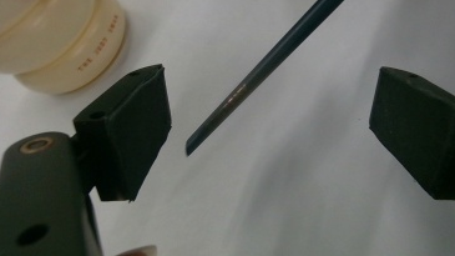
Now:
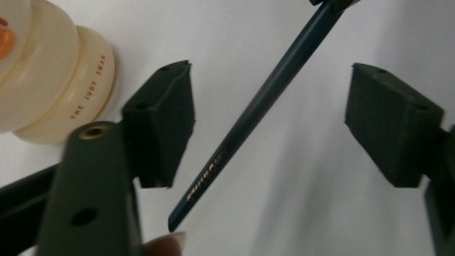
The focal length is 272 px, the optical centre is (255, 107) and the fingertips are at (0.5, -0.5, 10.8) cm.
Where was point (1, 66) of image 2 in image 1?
[24, 4]
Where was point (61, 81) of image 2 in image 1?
[75, 32]
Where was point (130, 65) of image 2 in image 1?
[139, 30]
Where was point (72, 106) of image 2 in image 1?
[81, 58]
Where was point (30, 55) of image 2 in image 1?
[50, 0]
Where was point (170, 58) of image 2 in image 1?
[179, 28]
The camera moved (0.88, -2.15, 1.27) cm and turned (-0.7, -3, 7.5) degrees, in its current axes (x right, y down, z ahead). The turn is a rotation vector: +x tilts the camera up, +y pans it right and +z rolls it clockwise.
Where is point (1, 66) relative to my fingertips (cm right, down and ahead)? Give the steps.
Match in image 1: (24, 4)
Lens distortion: small
Without the rotation = (24, 4) rotated by (0.7, 3, -7.5) degrees = (36, 34)
Shift in x = 36 - 1 = 35 px
Pixels from centre = 36 - 255 = -219 px
Depth = (focal length * move right - pixels from centre * move ahead) / shift = (272 * 0.88 - (-219) * 1.27) / 35 = (239.36 - (-278.13)) / 35 = 517.49 / 35 = 14.8 cm
Right of the camera ~ -14.0 cm
Down from the camera ~ -2.2 cm
Offset = (right, down, depth) - fingertips = (-14.0, -2.2, 14.8) - (0.5, -0.5, 10.8) = (-14.5, -1.7, 4.0) cm
Between the fingers? no
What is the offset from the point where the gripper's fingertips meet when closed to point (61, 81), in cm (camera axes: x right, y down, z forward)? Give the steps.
Match in image 1: (75, 32)
Lens distortion: small
Without the rotation = (75, 32) rotated by (0.7, 3, -7.5) degrees = (86, 53)
Shift in y = 53 - 81 = -28 px
Pixels from centre = 53 - 107 = -54 px
Depth = (focal length * move down - pixels from centre * move ahead) / shift = (272 * (-2.15) - (-54) * 1.27) / (-28) = (-584.8 - (-68.58)) / (-28) = -516.22 / (-28) = 18.4 cm
Right of the camera ~ -13.3 cm
Down from the camera ~ -1.8 cm
Offset = (right, down, depth) - fingertips = (-13.3, -1.8, 18.4) - (0.5, -0.5, 10.8) = (-13.8, -1.3, 7.6) cm
Between the fingers? no
